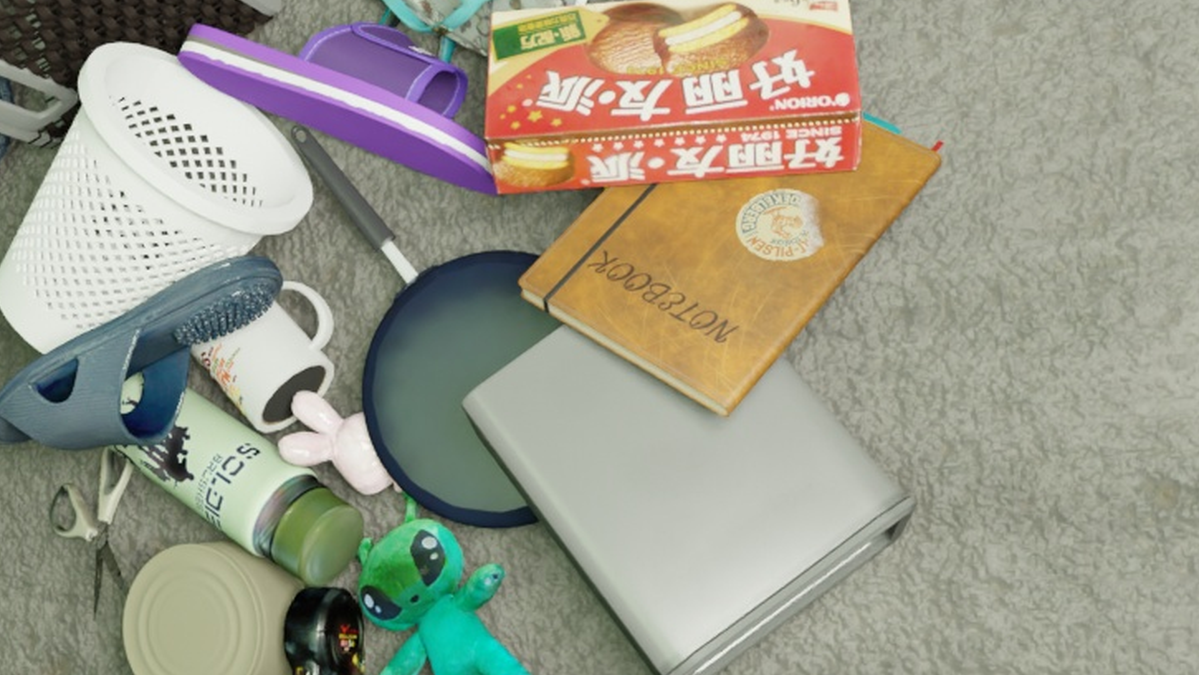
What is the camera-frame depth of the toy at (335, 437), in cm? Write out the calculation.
Opposite edges: (281, 437), (392, 486)
Actual span across the line of sight: about 9.0 cm
Apparent span = sqrt((392 - 281)^2 + (486 - 437)^2) = 121 px
Focal length: about 1520 px
Depth = focal length * actual span / apparent span = 1520 * 9.0 / 121 = 113.1 cm
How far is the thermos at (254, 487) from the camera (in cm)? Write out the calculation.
Opposite edges: (168, 433), (352, 563)
Actual span across the line of sight: about 17.1 cm
Apparent span = sqrt((352 - 168)^2 + (563 - 433)^2) = 225 px
Depth = focal length * actual span / apparent span = 1520 * 17.1 / 225 = 115.5 cm
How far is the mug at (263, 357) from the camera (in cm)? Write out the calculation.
Opposite edges: (224, 394), (332, 315)
Actual span across the line of sight: about 10.2 cm
Apparent span = sqrt((332 - 224)^2 + (394 - 315)^2) = 134 px
Depth = focal length * actual span / apparent span = 1520 * 10.2 / 134 = 115.7 cm
